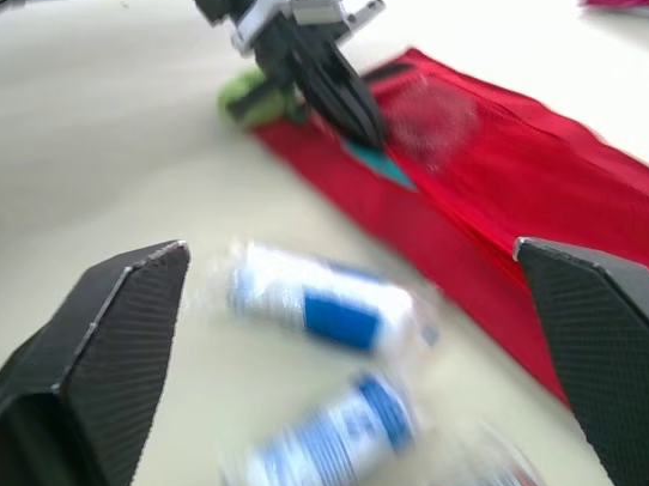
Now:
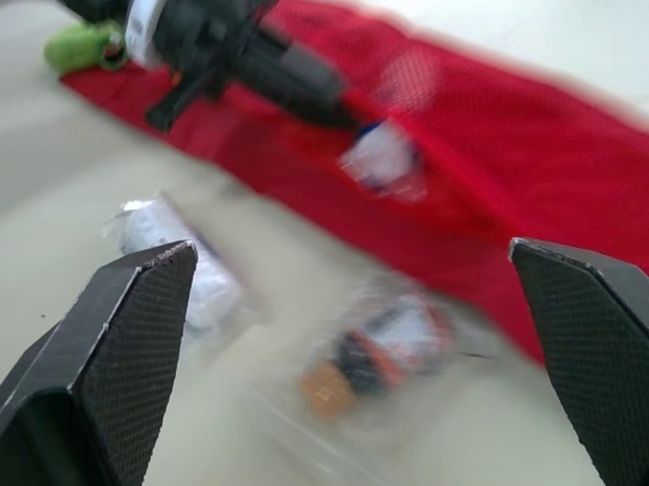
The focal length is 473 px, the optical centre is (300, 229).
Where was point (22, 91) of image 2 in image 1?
[160, 127]
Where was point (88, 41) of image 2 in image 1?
[232, 95]
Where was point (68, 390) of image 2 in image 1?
on the gripper
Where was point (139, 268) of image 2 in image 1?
on the gripper
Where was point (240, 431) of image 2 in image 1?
out of view
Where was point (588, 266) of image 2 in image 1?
on the gripper
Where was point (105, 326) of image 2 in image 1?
on the gripper
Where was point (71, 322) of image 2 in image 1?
on the gripper
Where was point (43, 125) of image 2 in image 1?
[171, 166]
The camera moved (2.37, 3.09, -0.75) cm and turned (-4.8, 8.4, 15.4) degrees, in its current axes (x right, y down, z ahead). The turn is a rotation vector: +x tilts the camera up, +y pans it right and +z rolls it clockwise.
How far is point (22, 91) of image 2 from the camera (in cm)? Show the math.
In image 1: (160, 127)
Lens distortion: small
Without the rotation = (160, 127) rotated by (4.8, -8.4, -15.4) degrees = (48, 132)
Disparity in y = 132 − 91 = 41 px
Pixels from centre = 132 − 229 = -97 px
Depth = (focal length × move down − pixels from centre × move ahead) / disparity = (473 × 3.09 − (-97) × (-0.75)) / 41 = (1461.57 − 72.75) / 41 = 1388.82 / 41 = 33.9 cm
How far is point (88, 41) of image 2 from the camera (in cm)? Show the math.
In image 1: (232, 95)
Lens distortion: small
Without the rotation = (232, 95) rotated by (4.8, -8.4, -15.4) degrees = (116, 80)
Disparity in y = 80 − 41 = 39 px
Pixels from centre = 80 − 229 = -149 px
Depth = (focal length × move down − pixels from centre × move ahead) / disparity = (473 × 3.09 − (-149) × (-0.75)) / 39 = (1461.57 − 111.75) / 39 = 1349.82 / 39 = 34.6 cm
